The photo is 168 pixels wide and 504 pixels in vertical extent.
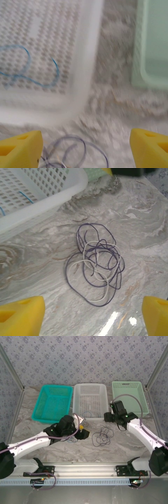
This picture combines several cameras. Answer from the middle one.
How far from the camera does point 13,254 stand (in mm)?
243

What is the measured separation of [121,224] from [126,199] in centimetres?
10.3

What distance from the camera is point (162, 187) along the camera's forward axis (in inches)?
21.75

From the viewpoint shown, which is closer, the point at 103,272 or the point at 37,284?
the point at 37,284

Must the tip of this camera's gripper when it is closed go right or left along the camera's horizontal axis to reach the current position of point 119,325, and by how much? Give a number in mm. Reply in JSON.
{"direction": "right", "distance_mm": 60}

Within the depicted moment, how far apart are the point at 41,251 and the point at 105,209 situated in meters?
0.206

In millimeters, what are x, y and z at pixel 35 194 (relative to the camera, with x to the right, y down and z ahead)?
(-105, -125, 302)

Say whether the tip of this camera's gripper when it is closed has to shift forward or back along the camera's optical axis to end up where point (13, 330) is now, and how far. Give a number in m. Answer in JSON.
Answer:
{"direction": "back", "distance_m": 0.031}

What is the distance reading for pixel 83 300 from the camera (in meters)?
0.247

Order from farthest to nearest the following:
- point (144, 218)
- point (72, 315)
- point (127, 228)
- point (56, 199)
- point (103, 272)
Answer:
point (144, 218), point (127, 228), point (103, 272), point (72, 315), point (56, 199)

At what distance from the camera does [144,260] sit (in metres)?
0.334

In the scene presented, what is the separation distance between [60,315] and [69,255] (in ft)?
0.359

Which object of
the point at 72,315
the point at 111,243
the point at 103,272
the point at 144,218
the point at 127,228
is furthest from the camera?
the point at 144,218

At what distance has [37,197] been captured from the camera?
0.301 meters

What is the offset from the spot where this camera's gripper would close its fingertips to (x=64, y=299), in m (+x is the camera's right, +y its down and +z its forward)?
(-0.039, 0.047, 0.146)

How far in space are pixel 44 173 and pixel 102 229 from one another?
17.0 cm

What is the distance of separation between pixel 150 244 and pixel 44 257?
0.918ft

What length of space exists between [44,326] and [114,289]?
143 mm

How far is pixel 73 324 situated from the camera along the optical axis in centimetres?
22.7

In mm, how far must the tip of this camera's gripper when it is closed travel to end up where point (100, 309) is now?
174

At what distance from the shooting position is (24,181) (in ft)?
1.002

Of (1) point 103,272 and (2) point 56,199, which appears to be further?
(1) point 103,272

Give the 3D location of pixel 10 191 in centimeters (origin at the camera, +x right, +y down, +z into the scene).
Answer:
(-15.0, -12.2, 28.5)

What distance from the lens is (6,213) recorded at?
26.2 centimetres

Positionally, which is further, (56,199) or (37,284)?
(37,284)

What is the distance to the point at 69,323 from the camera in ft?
0.738

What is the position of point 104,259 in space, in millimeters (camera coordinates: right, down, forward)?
(46, 16, 299)
